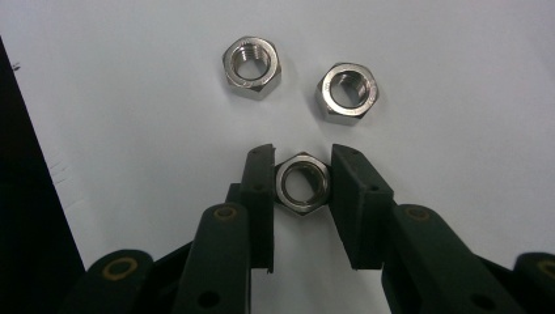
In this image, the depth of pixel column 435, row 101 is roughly 0.12 meters.
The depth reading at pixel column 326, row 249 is 0.11 meters.
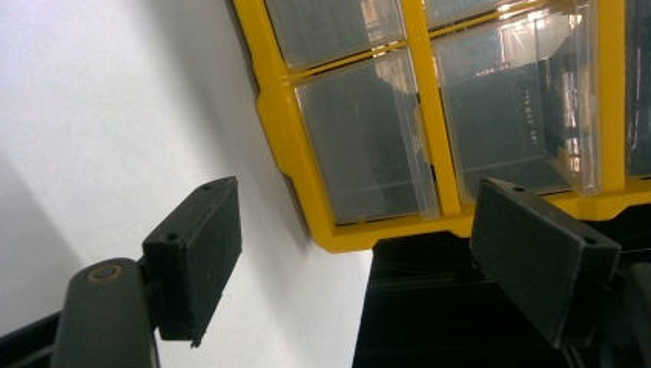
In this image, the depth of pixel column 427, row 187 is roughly 0.23 meters.
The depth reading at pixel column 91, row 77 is 0.12 meters.
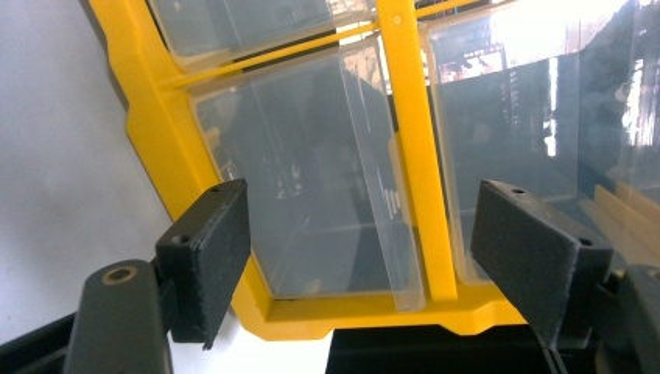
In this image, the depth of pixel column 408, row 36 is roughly 0.11 meters.
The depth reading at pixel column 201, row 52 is 0.13 meters.
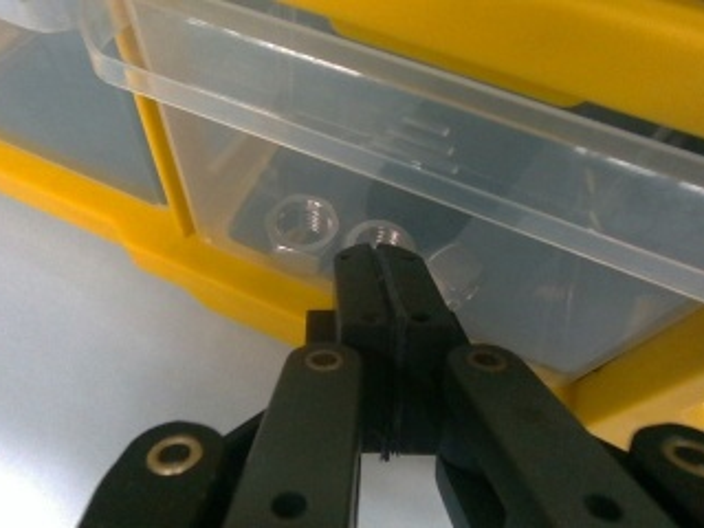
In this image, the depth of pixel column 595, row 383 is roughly 0.12 meters.
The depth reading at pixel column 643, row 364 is 0.11 meters.
